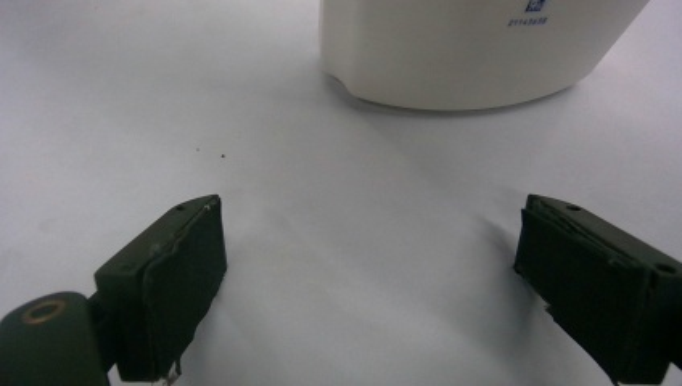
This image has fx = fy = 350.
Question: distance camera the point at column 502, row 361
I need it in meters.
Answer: 0.089

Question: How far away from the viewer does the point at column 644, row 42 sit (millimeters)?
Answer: 140

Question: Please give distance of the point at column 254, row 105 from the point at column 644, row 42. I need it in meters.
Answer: 0.157

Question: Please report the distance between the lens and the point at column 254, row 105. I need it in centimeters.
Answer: 12.8

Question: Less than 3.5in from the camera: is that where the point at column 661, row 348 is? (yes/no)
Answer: Yes.

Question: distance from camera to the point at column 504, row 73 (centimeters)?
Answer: 10.5

